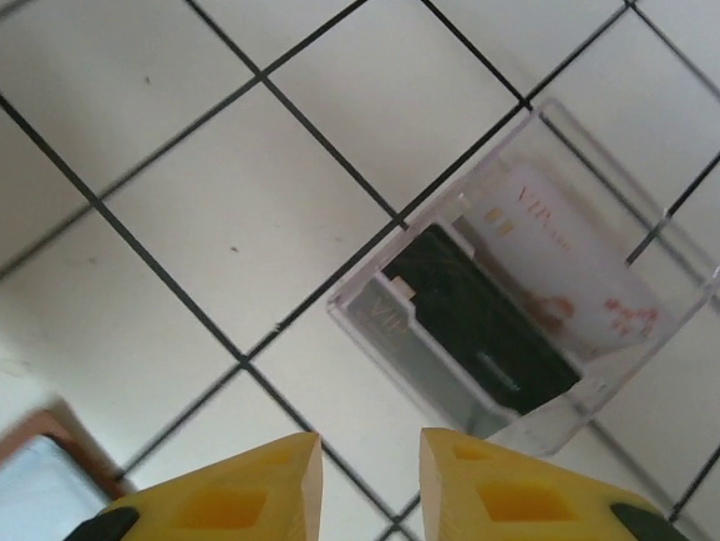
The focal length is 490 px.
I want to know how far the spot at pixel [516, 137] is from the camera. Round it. About 10 inches.
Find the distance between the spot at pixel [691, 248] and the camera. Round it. About 11 inches.
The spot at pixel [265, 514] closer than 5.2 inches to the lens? Yes.
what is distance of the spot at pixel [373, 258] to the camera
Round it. About 9 inches.
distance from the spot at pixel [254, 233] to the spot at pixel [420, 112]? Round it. About 4 inches.
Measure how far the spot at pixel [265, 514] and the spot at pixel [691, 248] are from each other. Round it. About 11 inches.
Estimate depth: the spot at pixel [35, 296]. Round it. About 8 inches.
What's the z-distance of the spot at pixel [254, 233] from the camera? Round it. About 9 inches.
